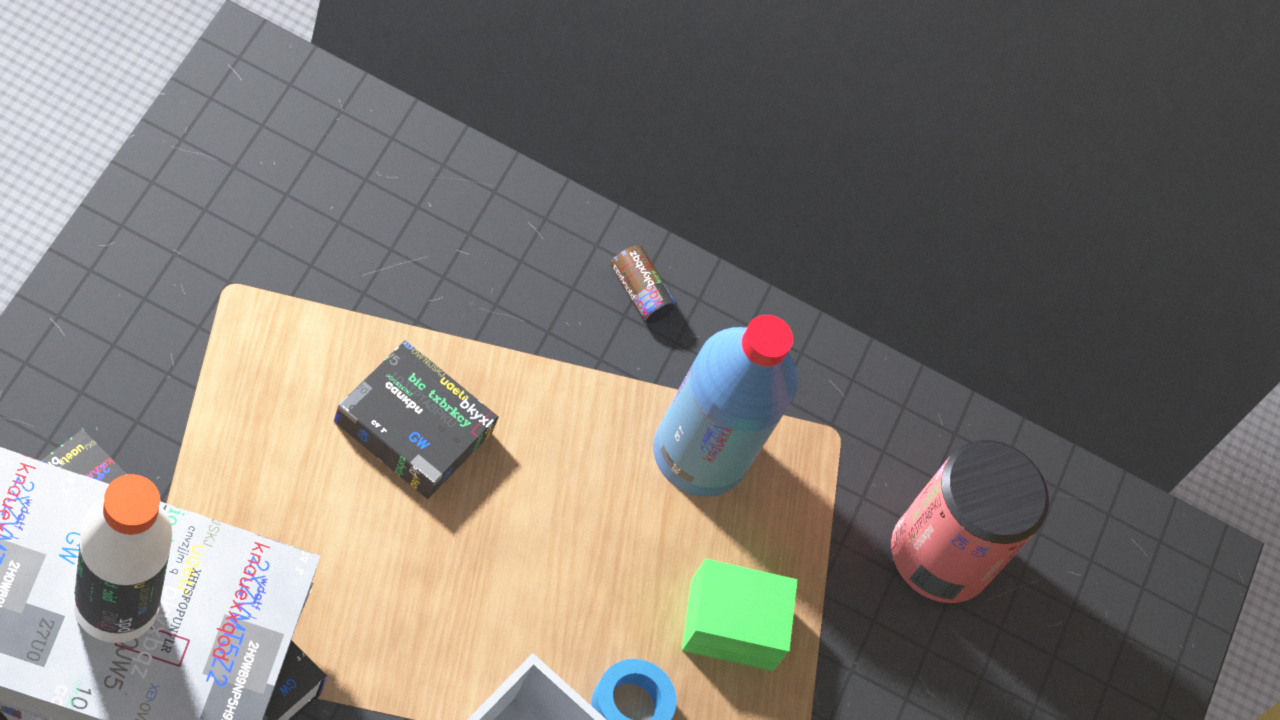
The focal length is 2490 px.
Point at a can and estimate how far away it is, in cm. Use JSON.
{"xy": [969, 521], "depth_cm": 160.2}
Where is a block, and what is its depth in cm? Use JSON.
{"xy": [739, 615], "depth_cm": 161.3}
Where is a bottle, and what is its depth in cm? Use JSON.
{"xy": [727, 407], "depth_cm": 158.6}
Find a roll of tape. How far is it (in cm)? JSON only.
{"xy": [638, 677], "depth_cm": 160.2}
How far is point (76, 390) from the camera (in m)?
1.616
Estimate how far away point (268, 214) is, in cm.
171.2
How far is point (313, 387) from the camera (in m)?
1.657
